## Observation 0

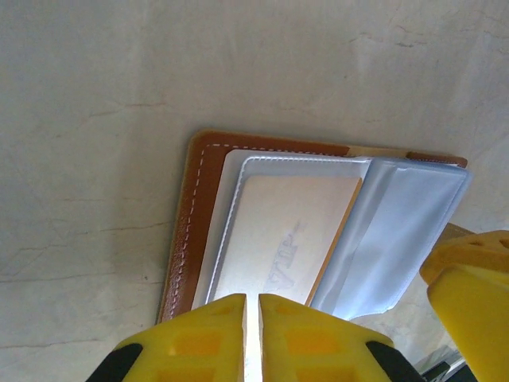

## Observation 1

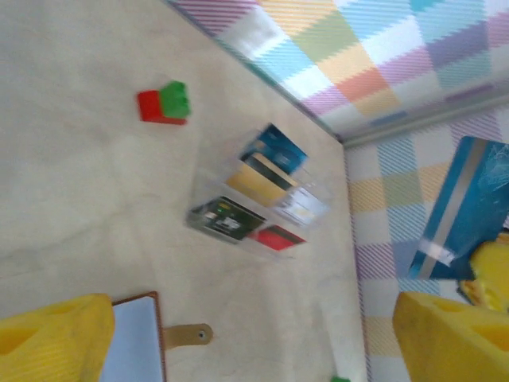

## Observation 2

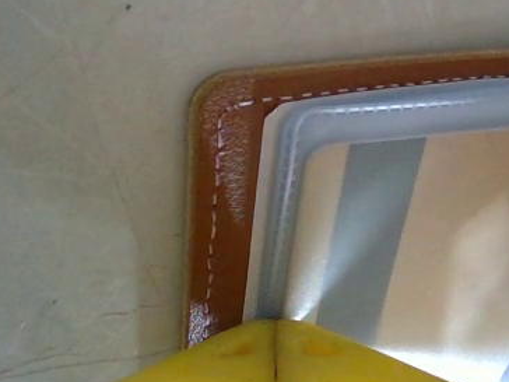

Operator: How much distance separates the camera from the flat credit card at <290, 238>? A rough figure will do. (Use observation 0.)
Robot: 12 centimetres
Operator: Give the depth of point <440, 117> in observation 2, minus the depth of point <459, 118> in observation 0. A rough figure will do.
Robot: -7 centimetres
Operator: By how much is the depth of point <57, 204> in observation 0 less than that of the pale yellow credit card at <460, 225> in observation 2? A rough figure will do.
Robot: 2 centimetres
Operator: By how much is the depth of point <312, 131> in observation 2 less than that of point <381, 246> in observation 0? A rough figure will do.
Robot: 8 centimetres
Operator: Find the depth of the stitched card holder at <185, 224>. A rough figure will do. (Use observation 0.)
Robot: 9 centimetres
